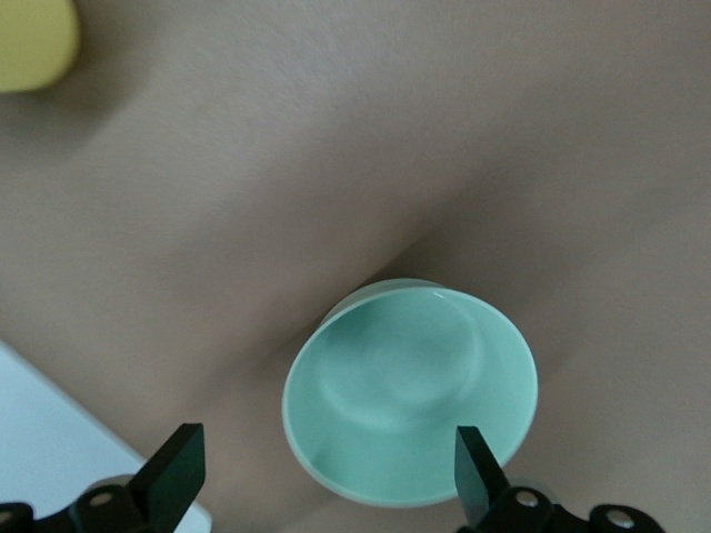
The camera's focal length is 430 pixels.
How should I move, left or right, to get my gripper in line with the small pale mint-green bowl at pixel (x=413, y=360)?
right
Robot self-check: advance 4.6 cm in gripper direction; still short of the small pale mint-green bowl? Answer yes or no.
yes
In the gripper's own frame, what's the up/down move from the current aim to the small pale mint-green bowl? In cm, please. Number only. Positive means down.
-0.7
